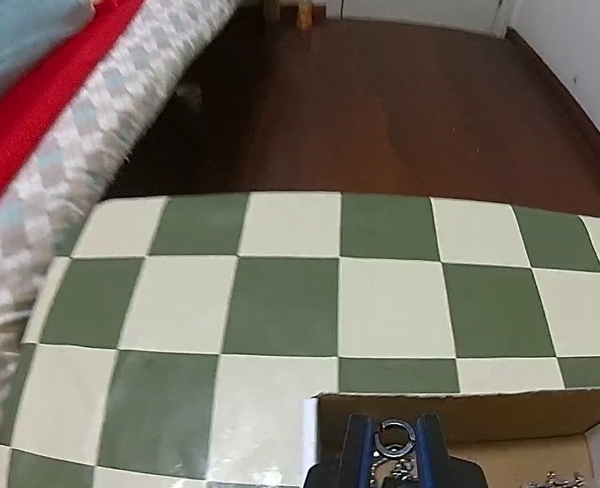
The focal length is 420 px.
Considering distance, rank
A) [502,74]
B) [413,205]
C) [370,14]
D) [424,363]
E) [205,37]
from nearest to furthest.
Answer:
[424,363] → [413,205] → [205,37] → [502,74] → [370,14]

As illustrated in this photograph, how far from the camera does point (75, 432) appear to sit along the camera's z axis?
227mm

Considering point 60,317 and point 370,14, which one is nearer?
point 60,317

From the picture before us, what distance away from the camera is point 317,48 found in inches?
65.57

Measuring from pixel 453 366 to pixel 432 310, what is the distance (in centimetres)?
4.4

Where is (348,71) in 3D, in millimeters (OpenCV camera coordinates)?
(152, -659, 1500)

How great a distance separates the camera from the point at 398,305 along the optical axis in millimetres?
279

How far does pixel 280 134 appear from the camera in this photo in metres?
1.212

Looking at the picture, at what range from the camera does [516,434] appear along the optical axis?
0.199m

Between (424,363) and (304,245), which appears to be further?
(304,245)

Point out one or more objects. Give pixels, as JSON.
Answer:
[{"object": "dark metal clasp ring", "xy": [394, 438]}]

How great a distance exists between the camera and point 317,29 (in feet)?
6.042

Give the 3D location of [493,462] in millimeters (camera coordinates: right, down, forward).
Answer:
(108, 125, 199)

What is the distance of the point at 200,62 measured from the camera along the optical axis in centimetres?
160.6

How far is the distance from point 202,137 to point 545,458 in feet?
3.936

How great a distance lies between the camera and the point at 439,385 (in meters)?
0.237

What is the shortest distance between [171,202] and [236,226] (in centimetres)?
7.2

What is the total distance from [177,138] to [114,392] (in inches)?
43.28
